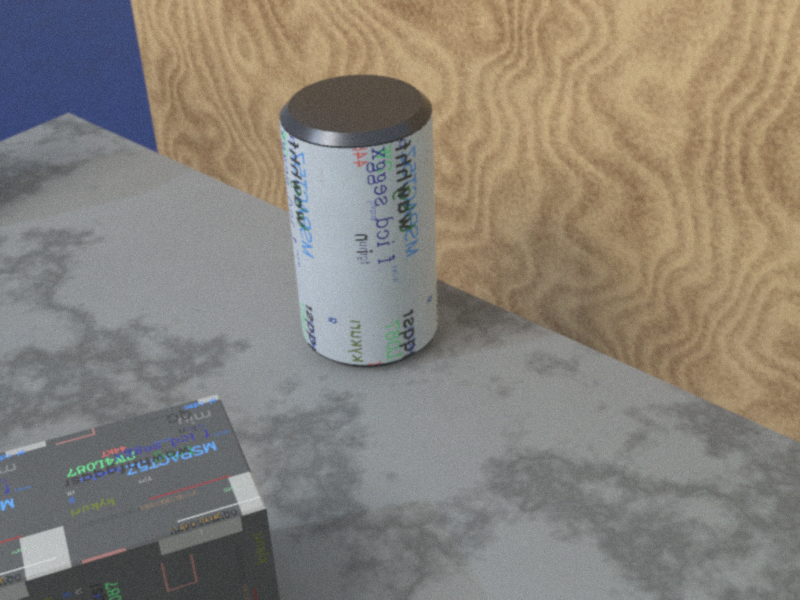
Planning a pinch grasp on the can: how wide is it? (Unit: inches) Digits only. 2.5
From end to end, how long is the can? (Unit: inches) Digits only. 5.2
